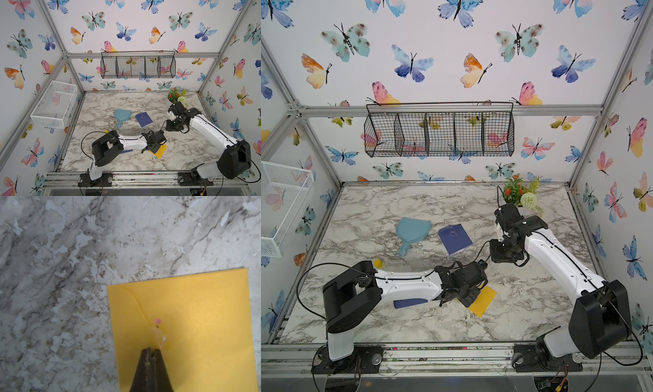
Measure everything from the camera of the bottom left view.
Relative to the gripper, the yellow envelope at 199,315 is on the right.
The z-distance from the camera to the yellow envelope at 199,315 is 9.3 cm.
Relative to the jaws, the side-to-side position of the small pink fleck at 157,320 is 0.7 cm right.
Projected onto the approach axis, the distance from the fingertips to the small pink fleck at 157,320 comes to 1.0 cm.
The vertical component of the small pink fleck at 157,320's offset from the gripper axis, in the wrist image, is 2.2 cm up.
